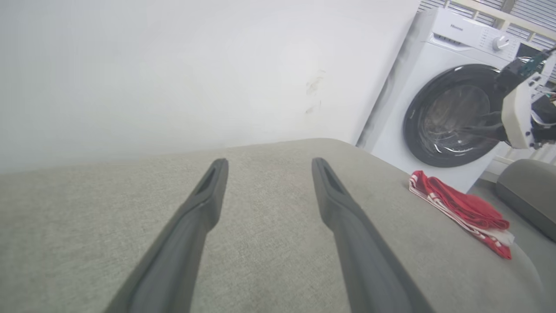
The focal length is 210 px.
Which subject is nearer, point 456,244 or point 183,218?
point 183,218

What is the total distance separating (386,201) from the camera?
35.7 cm

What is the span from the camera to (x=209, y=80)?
0.517 m

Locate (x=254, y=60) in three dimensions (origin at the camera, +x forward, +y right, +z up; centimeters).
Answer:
(57.2, -6.4, 23.8)

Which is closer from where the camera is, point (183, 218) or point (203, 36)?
point (183, 218)

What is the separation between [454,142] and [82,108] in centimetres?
144.6

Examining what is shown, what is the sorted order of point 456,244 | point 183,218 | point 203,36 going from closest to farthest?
point 183,218 < point 456,244 < point 203,36

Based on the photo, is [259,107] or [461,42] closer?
[259,107]

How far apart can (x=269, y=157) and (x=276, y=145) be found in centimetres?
7.5

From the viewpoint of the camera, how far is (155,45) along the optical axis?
1.364 feet

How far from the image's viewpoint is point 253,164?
36.2 cm

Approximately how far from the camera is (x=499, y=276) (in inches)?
10.92

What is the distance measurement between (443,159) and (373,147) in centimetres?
34.5

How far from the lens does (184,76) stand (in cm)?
47.7

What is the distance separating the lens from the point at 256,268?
0.189 metres

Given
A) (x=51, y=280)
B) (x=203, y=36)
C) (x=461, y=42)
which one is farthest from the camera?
(x=461, y=42)

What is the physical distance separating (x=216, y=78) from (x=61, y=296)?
18.95 inches

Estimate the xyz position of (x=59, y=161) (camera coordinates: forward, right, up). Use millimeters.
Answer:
(391, -421, -25)

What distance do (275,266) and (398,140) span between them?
3.831ft

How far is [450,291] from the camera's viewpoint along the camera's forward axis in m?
0.226

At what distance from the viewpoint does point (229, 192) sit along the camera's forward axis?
0.905 ft

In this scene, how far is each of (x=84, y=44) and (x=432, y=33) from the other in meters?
1.202

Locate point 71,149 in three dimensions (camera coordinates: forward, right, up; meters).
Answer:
(0.397, -0.400, -0.001)
